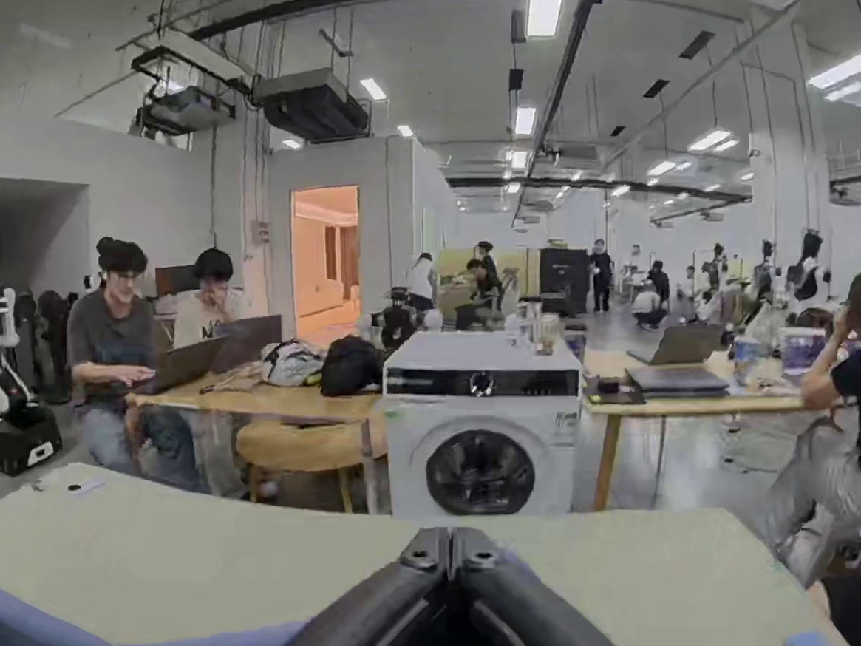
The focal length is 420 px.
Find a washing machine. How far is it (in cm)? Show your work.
Location: (482, 415)
Edges: (387, 426), (576, 429)
Apparent span = √((576 - 387)² + (429 - 426)²) = 189 px
Actual span ≈ 57.1 cm
Distance from the camera = focal length · actual span / apparent span = 420 · 57.1 / 189 = 126.9 cm
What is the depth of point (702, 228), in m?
6.716
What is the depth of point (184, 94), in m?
3.941
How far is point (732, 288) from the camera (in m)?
5.058
